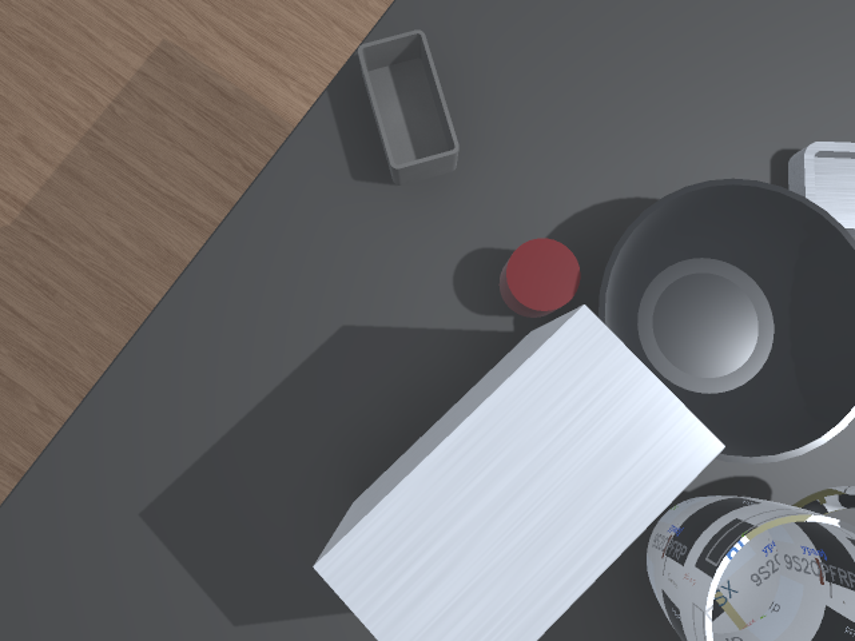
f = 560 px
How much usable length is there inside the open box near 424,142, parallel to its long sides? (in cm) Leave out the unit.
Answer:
6.5
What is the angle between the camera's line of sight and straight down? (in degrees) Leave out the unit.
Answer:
7
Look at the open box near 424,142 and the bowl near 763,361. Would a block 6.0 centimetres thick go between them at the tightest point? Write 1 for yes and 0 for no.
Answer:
1
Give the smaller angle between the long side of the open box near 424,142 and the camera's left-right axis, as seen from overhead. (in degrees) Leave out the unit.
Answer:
74
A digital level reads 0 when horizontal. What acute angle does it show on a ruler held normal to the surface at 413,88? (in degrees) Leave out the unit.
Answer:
90
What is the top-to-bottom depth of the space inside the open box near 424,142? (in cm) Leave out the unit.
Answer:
2.2
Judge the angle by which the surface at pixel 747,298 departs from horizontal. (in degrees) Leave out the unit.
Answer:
1
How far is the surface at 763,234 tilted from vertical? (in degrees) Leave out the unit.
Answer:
40
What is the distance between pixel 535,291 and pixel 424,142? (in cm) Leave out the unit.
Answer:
10.5
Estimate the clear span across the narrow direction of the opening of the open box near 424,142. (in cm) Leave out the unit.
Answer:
3.2
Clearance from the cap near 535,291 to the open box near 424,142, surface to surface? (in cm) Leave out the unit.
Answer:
5.8
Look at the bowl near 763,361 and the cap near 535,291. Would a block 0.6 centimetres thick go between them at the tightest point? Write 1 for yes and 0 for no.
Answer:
1
